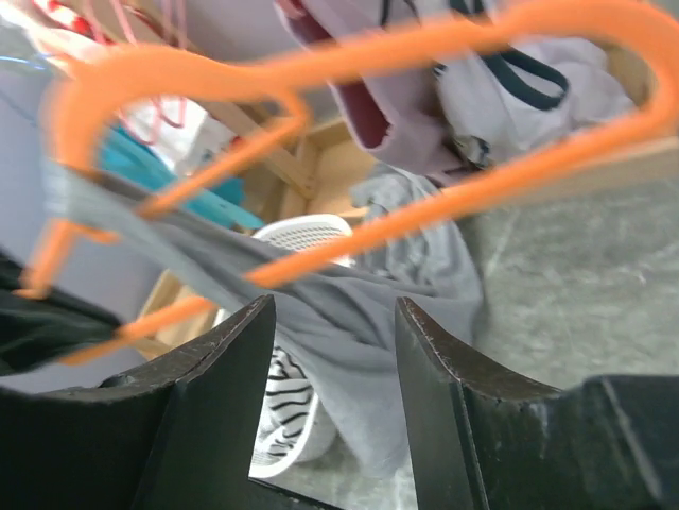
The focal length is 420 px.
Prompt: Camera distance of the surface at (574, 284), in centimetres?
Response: Maybe 45.7 cm.

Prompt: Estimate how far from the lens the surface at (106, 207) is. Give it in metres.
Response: Roughly 0.210 m from the viewpoint.

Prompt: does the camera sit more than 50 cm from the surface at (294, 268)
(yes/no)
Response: No.

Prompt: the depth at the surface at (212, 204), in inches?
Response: The camera is 30.1 in from the surface at (212, 204).

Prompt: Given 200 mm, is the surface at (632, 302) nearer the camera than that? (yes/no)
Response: No.

